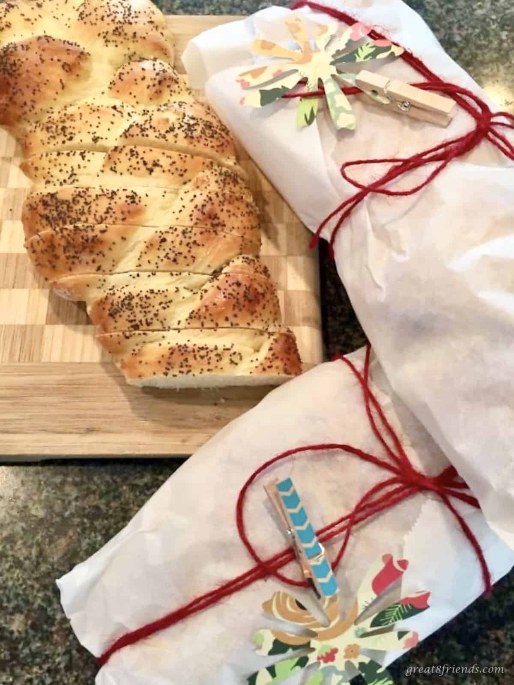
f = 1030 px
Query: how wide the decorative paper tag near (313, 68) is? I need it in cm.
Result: Looks like 7.2 cm.
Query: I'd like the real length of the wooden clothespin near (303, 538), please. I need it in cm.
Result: close to 6.7 cm
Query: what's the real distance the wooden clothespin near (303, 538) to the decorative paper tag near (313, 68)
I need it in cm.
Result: 28.3 cm
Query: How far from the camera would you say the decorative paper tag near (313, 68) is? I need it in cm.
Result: Roughly 62.2 cm.
